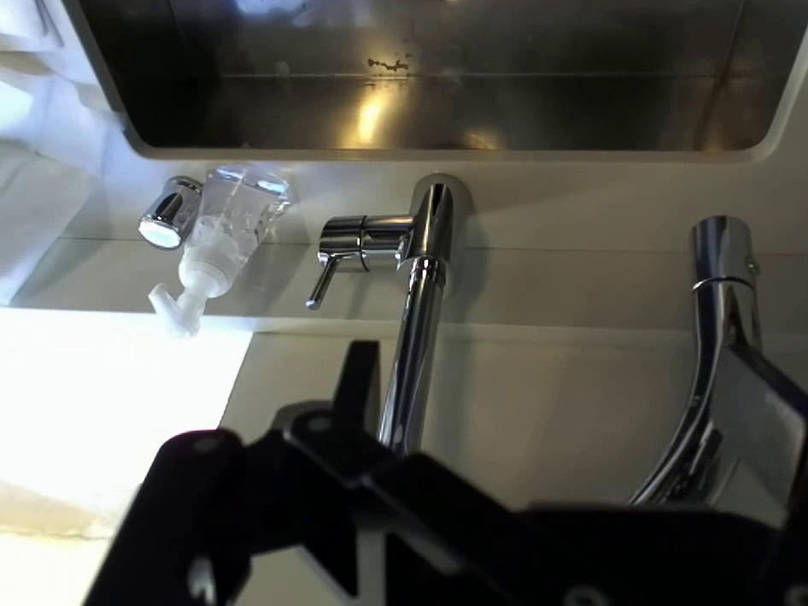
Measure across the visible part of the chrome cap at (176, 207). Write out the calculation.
True size ~ 7.4 cm
Opposite edges: (152, 246), (194, 180)
Size in the image = sqrt((194 - 152)**2 + (246 - 180)**2) = 78 px
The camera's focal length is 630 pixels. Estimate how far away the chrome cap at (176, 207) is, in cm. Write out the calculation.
Distance from the camera = focal length * true size / size in the image = 630 * 7.4 / 78 = 59.8 cm
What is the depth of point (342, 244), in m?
0.53
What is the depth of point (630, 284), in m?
0.58
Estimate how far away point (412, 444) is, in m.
0.40
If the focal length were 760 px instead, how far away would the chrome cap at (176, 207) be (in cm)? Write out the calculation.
Distance from the camera = focal length * true size / size in the image = 760 * 7.4 / 78 = 72.1 cm
